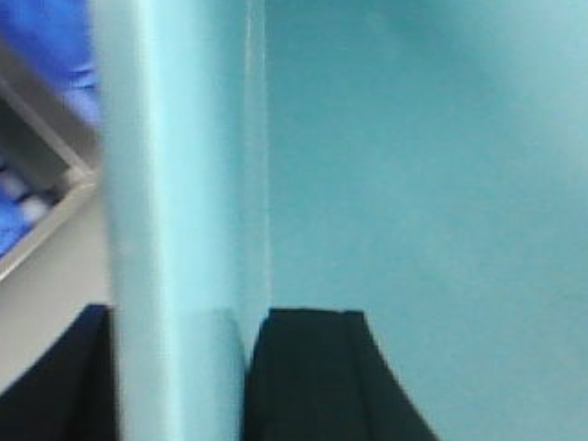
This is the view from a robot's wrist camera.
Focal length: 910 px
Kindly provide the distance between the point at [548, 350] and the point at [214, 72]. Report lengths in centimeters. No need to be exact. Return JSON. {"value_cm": 8}
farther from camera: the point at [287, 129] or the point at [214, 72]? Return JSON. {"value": "point at [287, 129]"}
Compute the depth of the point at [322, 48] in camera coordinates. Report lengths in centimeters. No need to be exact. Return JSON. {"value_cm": 16}
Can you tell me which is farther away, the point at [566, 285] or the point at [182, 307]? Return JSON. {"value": "point at [566, 285]"}
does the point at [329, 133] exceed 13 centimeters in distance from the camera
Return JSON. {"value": true}
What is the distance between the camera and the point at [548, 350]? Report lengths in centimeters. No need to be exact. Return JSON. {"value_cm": 16}
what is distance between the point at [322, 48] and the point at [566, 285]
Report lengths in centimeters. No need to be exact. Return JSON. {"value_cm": 6}
